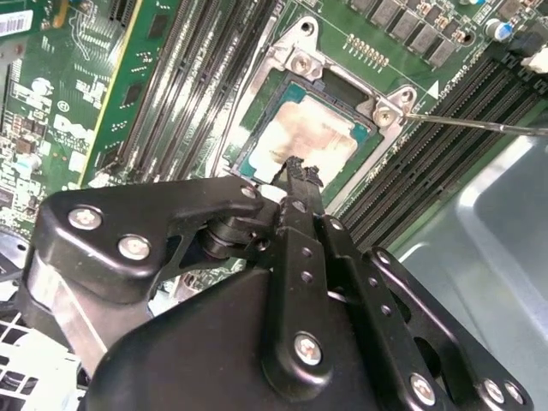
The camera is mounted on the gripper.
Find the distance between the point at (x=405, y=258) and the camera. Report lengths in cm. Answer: 20.7 centimetres from the camera.
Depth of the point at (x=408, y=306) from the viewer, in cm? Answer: Somewhere near 10.5 centimetres.
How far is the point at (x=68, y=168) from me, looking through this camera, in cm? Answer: Close to 18.1 centimetres.
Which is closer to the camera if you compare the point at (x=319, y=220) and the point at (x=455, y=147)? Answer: The point at (x=319, y=220), it seems.
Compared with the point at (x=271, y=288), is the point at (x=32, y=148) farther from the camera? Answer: yes
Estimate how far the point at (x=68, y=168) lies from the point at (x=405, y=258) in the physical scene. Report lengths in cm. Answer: Roughly 20.0 centimetres.
